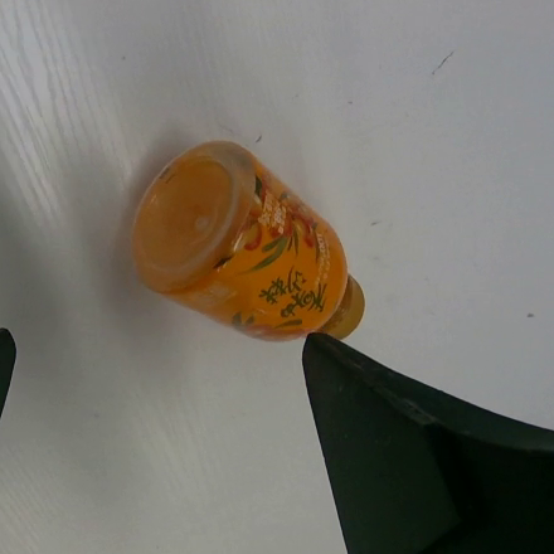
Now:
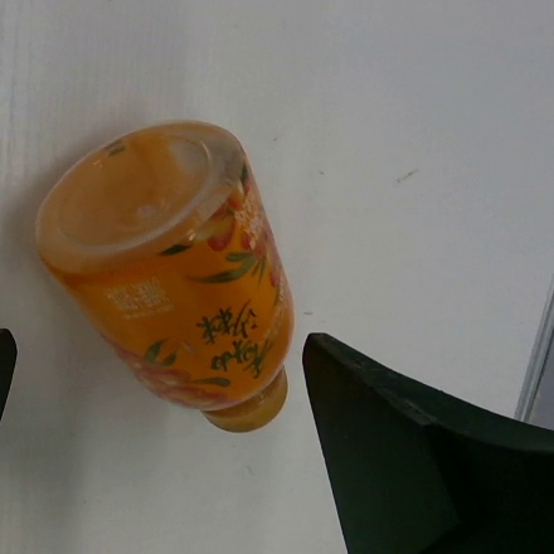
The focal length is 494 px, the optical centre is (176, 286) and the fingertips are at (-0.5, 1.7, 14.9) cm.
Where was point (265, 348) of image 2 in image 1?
[320, 289]
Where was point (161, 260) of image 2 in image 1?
[216, 270]
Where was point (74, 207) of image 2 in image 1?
[152, 237]
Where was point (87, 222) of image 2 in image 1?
[163, 247]
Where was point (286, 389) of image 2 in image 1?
[362, 294]
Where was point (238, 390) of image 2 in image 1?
[310, 323]
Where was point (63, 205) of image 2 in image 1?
[144, 239]
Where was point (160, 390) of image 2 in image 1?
[255, 337]
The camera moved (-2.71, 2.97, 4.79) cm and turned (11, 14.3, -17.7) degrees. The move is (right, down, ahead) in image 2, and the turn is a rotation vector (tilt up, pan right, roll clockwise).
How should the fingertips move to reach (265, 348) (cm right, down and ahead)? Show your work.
Match in image 1: (320, 289)
Lens distortion: small
With the camera's turn undone = (320, 289) rotated by (-11, -14.3, 17.7) degrees = (174, 407)
Disparity in x = 174 - 265 = -91 px
Pixels from centre = 174 - 176 = -2 px
Depth = (focal length * move right - pixels from centre * move ahead) / disparity = (494 * (-2.71) - (-2) * 4.79) / (-91) = (-1338.74 - (-9.58)) / (-91) = -1329.16 / (-91) = 14.6 cm
Right of the camera = (x - centre x) * depth / focal length = (265 - 176) * 14.6 / 494 = 2.6 cm
Down from the camera = (y - centre y) * depth / focal length = (348 - 286) * 14.6 / 494 = 1.8 cm
From the fingertips = (right, down, depth) - fingertips = (2.6, 1.8, 14.6) - (-0.5, 1.7, 14.9) = (3.1, 0.1, -0.3) cm
Between the fingers? maybe
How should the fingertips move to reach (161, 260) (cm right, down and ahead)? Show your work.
Match in image 1: (216, 270)
Lens distortion: small
With the camera's turn undone = (216, 270) rotated by (-11, -14.3, 17.7) degrees = (81, 359)
Disparity in y = 359 - 260 = 99 px
Pixels from centre = 359 - 286 = 73 px
Depth = (focal length * move down - pixels from centre * move ahead) / disparity = (494 * 2.97 - 73 * 4.79) / 99 = (1467.18 - 349.67) / 99 = 1117.51 / 99 = 11.3 cm
Right of the camera = (x - centre x) * depth / focal length = (161 - 176) * 11.3 / 494 = -0.3 cm
Down from the camera = (y - centre y) * depth / focal length = (260 - 286) * 11.3 / 494 = -0.6 cm
From the fingertips = (right, down, depth) - fingertips = (-0.3, -0.6, 11.3) - (-0.5, 1.7, 14.9) = (0.2, -2.3, -3.6) cm
Between the fingers? no
